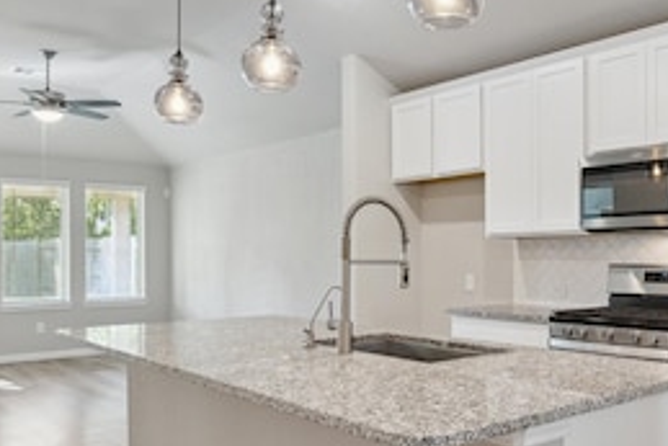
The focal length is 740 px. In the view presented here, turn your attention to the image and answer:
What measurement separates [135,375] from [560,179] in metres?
2.55

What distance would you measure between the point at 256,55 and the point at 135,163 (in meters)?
7.35

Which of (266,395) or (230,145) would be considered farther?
(230,145)

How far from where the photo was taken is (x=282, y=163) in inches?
311

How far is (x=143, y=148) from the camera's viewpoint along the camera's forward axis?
968 cm

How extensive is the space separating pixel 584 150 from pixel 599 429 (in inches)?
102

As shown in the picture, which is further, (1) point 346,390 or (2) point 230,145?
(2) point 230,145

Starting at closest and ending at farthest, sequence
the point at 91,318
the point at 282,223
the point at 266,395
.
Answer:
the point at 266,395 → the point at 282,223 → the point at 91,318

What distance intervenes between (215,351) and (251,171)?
589 centimetres

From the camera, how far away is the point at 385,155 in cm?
557

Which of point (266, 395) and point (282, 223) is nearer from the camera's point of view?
point (266, 395)

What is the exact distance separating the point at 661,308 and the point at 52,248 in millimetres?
7635

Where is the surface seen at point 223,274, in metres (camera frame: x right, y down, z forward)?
(-1.26, 0.64, 9.00)

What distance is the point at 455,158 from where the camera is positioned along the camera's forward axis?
4963 millimetres

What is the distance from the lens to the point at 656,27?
3.72m

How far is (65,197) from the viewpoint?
953cm

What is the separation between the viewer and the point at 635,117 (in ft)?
12.4

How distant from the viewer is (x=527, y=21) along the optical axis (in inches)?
173

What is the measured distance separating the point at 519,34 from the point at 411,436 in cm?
369

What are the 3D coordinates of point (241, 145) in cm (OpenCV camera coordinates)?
(-97, -83, 844)

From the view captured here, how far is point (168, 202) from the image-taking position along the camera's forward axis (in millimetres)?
10272

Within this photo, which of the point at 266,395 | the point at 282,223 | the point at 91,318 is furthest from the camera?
the point at 91,318

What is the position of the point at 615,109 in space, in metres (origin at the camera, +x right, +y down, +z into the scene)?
(1.55, -0.62, 3.91)
